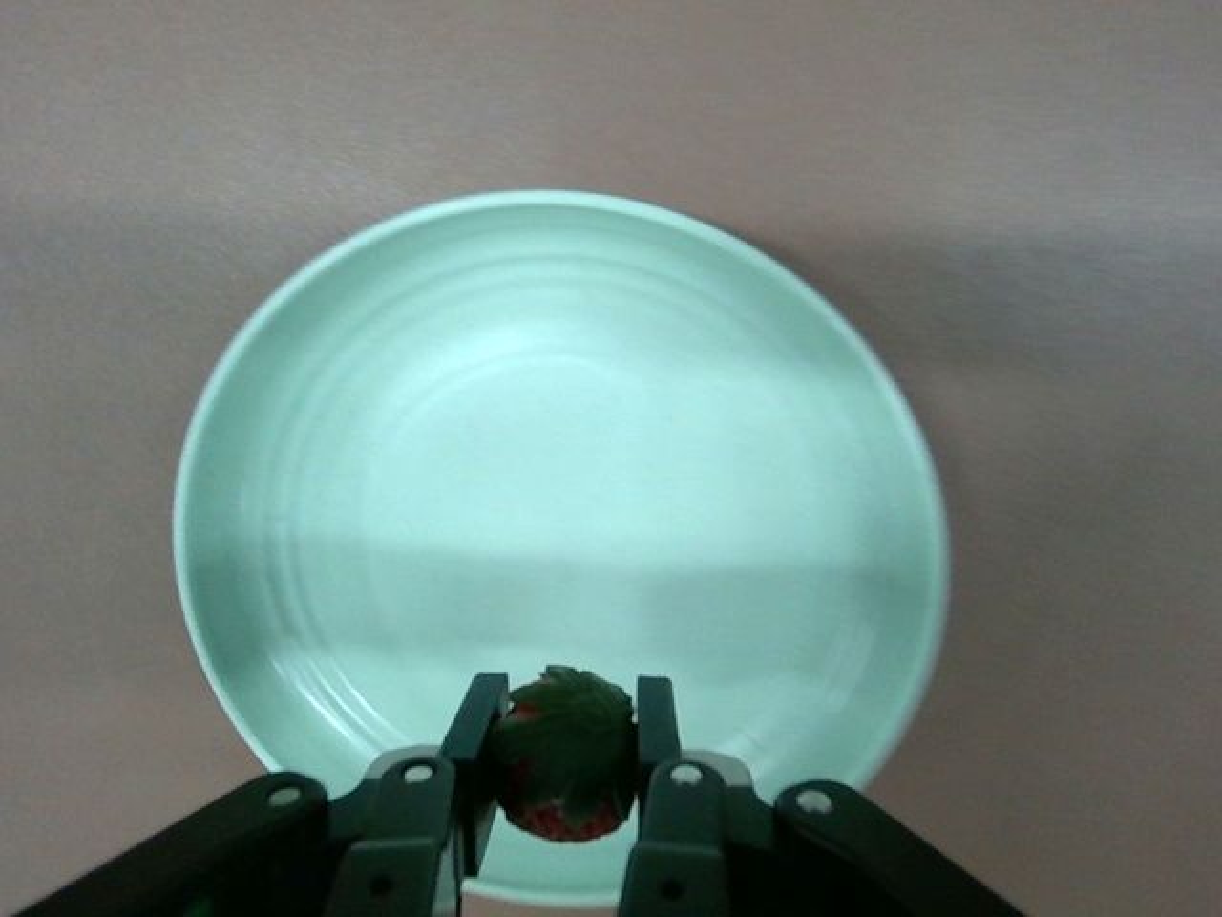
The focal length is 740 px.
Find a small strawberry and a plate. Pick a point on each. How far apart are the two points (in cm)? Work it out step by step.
Small strawberry: pixel (566, 736), depth ≈ 13.0 cm
Plate: pixel (527, 430), depth ≈ 20.1 cm
Gap across the image ≈ 5.9 cm
Depth gap = 20.1 − 13.0 = 7.1 cm
Total distance = √(gap across the image² + depth gap²) = √(5.9² + 7.1²) = 9.2 cm
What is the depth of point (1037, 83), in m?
0.174
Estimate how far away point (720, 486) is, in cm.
20.1
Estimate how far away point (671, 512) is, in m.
0.205
